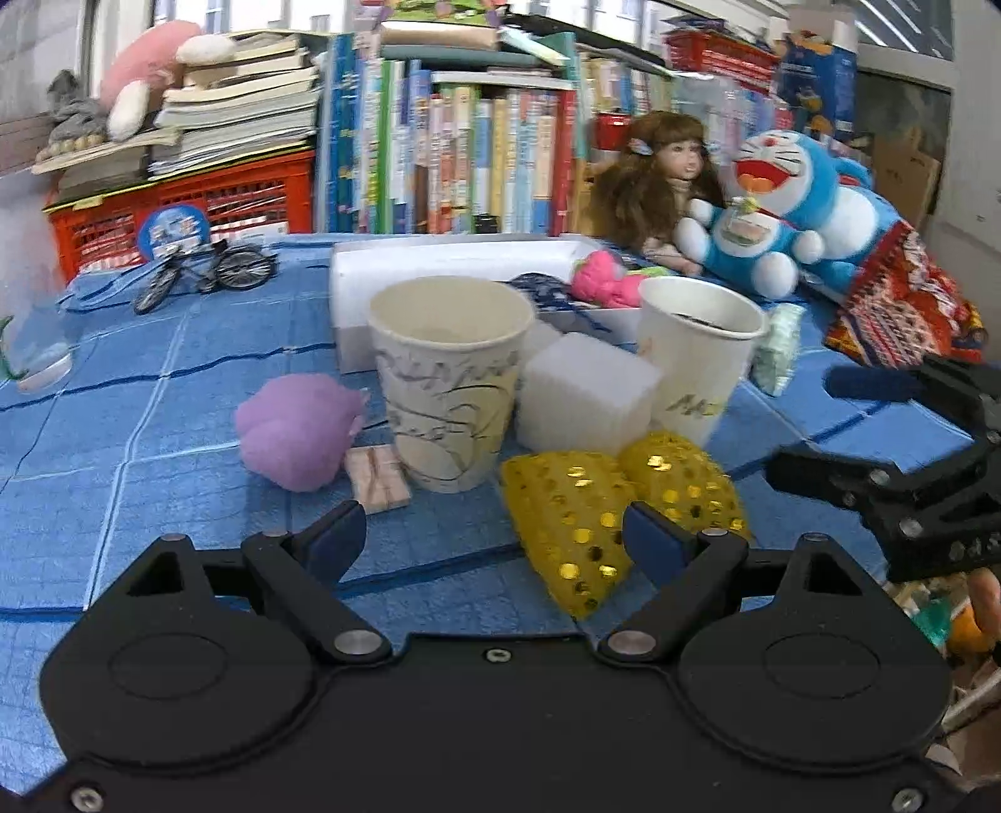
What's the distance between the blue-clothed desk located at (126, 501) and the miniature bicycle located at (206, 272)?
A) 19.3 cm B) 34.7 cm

B

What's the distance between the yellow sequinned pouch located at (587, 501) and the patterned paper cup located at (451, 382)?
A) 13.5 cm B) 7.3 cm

B

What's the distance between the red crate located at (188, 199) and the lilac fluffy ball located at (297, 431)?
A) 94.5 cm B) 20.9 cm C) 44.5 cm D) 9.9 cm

C

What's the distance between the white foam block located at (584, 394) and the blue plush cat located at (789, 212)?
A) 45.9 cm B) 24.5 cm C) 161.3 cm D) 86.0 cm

A

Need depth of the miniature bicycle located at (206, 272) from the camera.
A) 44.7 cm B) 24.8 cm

A

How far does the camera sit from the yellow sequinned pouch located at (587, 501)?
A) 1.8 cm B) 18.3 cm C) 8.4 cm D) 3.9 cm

B

